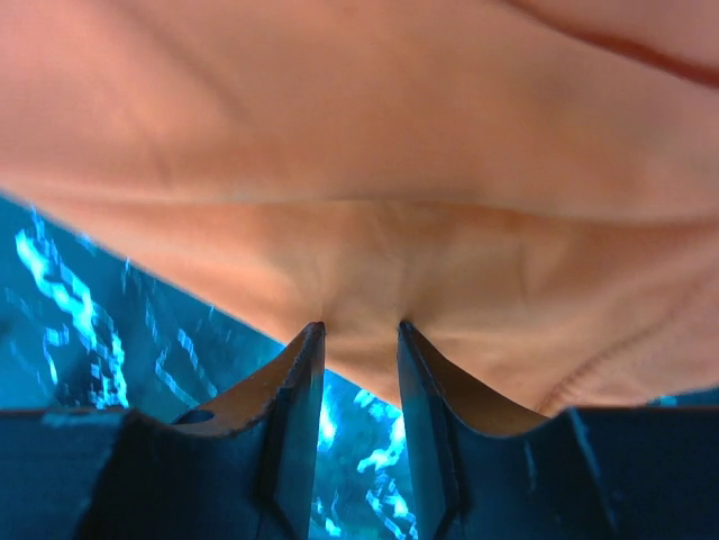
Q: How far back from the lens is the surface at (247,51) in cm? Tell me briefly.
A: It's roughly 11.2 centimetres from the lens.
Q: Need the closer of the surface at (56,449) and the surface at (75,119) to the camera. Tell me briefly.
A: I'd say the surface at (56,449).
Q: How far does the surface at (56,449) sit from the surface at (192,172) in cm? Tell me briefly.
A: It's about 11.4 centimetres.
Q: Is the surface at (529,50) set back farther from the camera than the surface at (592,264)?
A: no
Q: Depth reading at the surface at (192,172) in cm? Tell me briefly.
A: Depth: 13.3 centimetres.
Q: I'd like the distance from the camera to the surface at (654,378). Measure in cm. Tell me briefly.
A: The surface at (654,378) sits about 13.4 centimetres away.
Q: need distance the surface at (654,378) to the surface at (247,51)
Measure in cm. Tell me briefly.
A: Around 15.0 centimetres.
Q: What's the as-the-crow-flies distance from the surface at (75,119) to the surface at (529,50) in cm? Tell me briefly.
A: approx 13.2 centimetres
